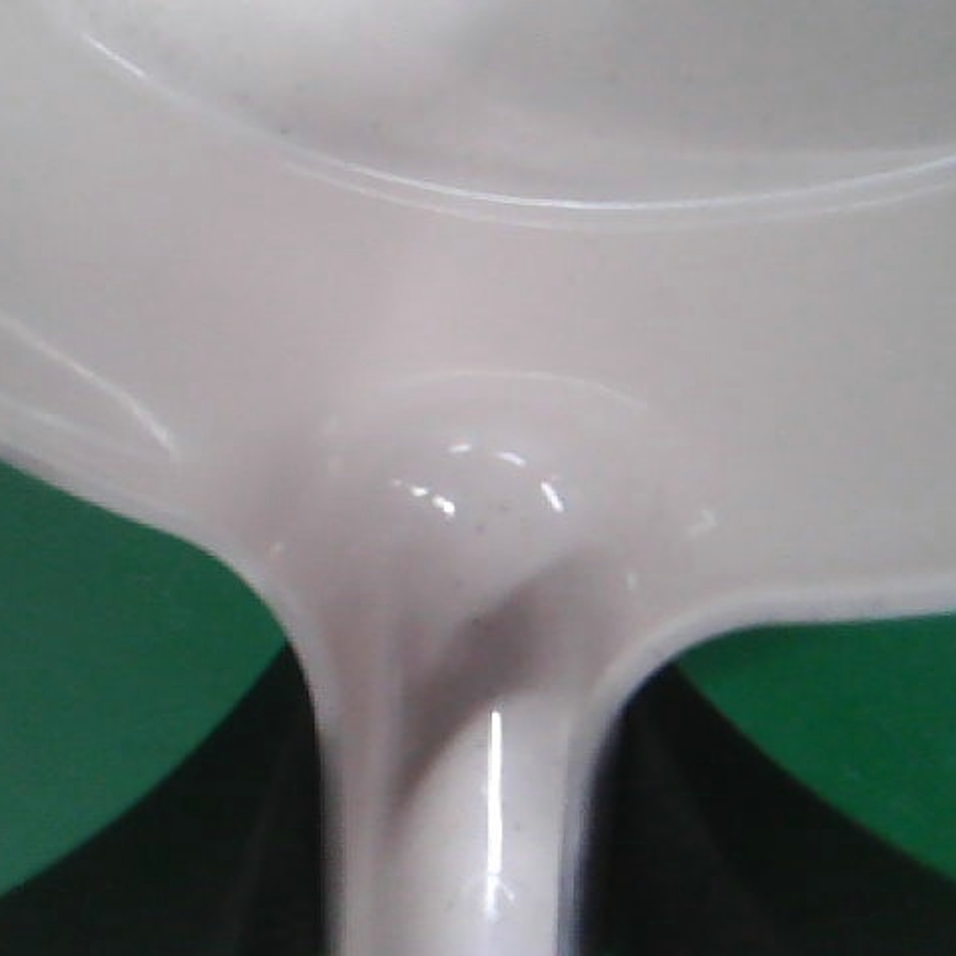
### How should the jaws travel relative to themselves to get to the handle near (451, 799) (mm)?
2 millimeters to the left, 3 millimeters down and 17 millimeters back

